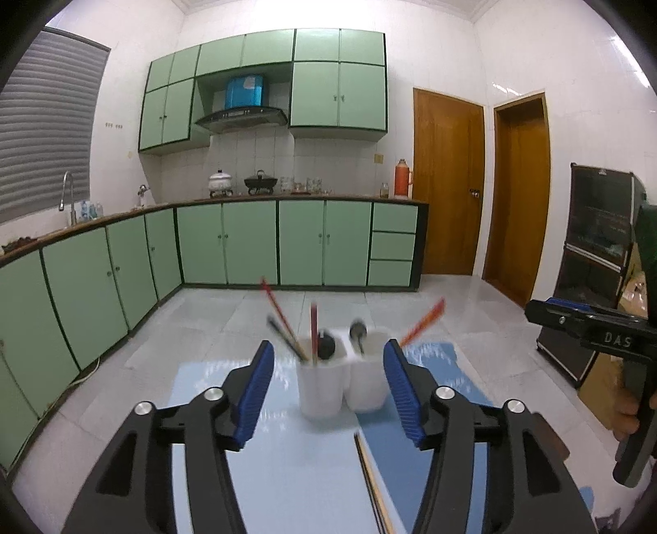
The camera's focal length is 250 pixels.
Out of the surface at column 223, row 143 and the surface at column 168, row 399, which one is the farther away?
Answer: The surface at column 223, row 143
In this picture, how far from the camera is the surface at column 318, row 78?
Answer: About 1.55 meters
how far away is the surface at column 228, row 288 from the camera in this shot
Answer: About 2.08 meters
What's the depth to the surface at column 274, row 110?
Answer: About 1.64 meters
The surface at column 527, row 193 or the surface at column 507, row 379: which one is nearer the camera?
Answer: The surface at column 507, row 379
How much distance lies between the surface at column 168, row 399 and the surface at column 274, row 110, point to point?
Answer: About 2.06 meters
